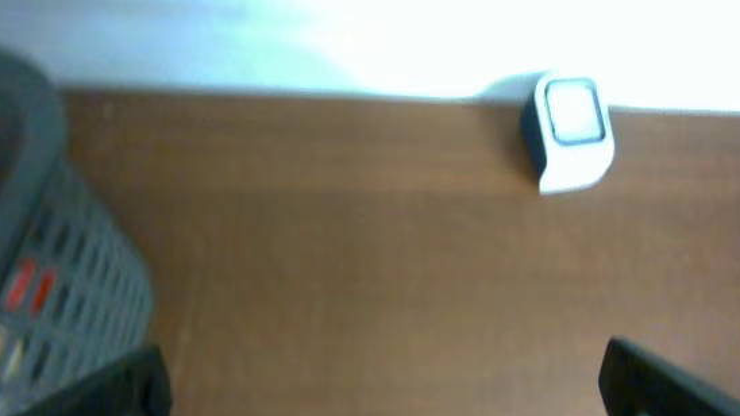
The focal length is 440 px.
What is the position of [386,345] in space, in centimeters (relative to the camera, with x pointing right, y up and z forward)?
(1.9, -14.9, 47.7)

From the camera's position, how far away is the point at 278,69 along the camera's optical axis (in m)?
0.587

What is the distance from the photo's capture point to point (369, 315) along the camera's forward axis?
1.610 feet

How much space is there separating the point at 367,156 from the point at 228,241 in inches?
8.08

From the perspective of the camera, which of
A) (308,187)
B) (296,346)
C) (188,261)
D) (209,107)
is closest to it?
(296,346)

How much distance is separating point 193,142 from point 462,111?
369mm

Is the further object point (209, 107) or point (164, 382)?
point (209, 107)

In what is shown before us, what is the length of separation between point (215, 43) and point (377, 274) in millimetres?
347

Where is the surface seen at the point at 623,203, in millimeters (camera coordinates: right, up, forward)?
(338, 6, 570)

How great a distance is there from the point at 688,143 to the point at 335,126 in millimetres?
512

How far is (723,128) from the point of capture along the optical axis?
2.080 ft

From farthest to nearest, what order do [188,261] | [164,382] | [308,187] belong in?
[308,187], [188,261], [164,382]

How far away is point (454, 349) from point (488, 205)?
187mm

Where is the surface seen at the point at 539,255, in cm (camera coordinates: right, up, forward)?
(20.8, -5.9, 53.1)

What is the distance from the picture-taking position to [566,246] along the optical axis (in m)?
0.538

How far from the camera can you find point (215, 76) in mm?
598

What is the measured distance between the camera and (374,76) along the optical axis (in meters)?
0.595

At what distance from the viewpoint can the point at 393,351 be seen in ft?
1.557

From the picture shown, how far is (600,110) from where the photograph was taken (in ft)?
1.762

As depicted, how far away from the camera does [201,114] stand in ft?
1.971

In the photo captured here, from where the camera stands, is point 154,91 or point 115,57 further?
point 154,91

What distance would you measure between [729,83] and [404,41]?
0.467 metres

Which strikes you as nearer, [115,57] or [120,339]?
[120,339]
